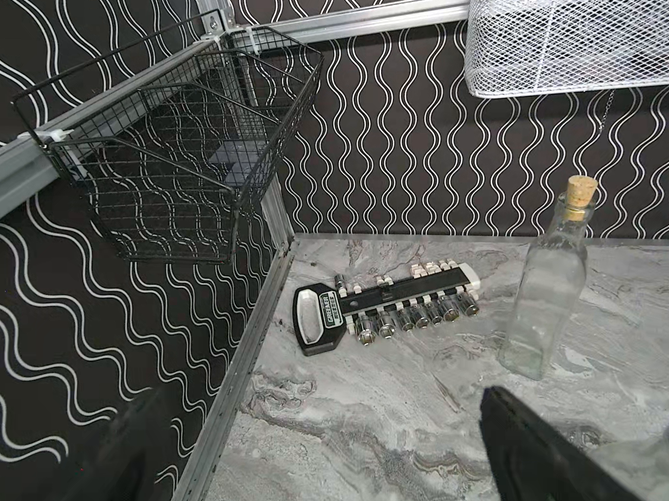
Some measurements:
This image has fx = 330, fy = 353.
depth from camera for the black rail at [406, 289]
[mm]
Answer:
roughly 578 millimeters
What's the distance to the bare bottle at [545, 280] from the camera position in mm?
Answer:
roughly 357 millimeters
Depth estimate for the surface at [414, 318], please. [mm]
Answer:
roughly 536 millimeters
